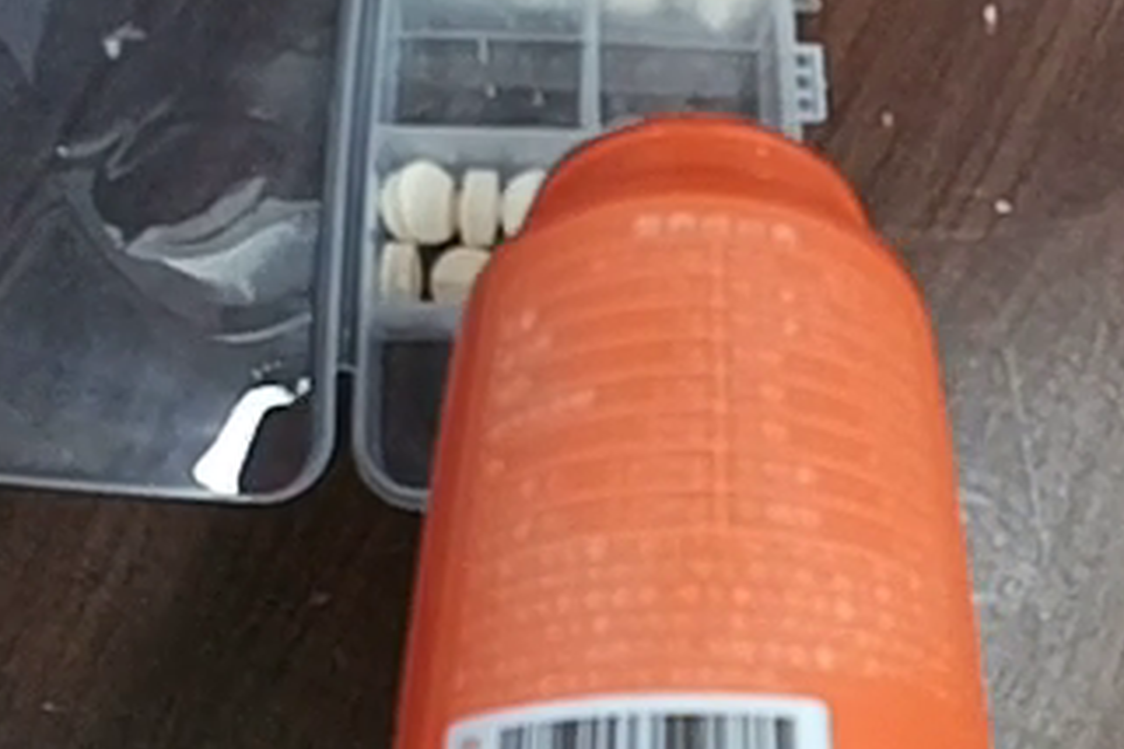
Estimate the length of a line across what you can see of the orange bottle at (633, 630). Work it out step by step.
True size ~ 4.5 cm
Edges: (414, 630), (975, 630)
Size in pixels = 975 - 414 = 561 px
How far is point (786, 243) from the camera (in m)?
0.103
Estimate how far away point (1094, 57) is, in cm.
20.1
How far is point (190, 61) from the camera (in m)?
0.175
